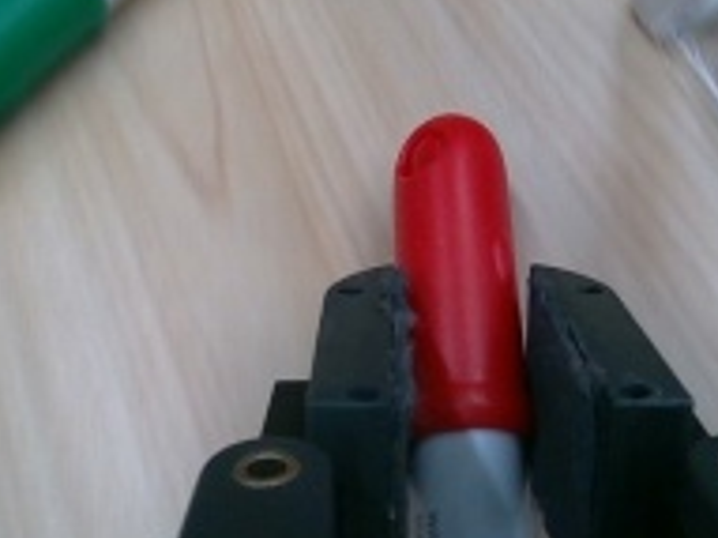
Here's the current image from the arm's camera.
Quick sanity check: the red marker more than 8.3 inches out from the camera? Reply YES or NO.

NO.

What's the depth to the point at (1, 39)?

Approximately 4.9 inches.

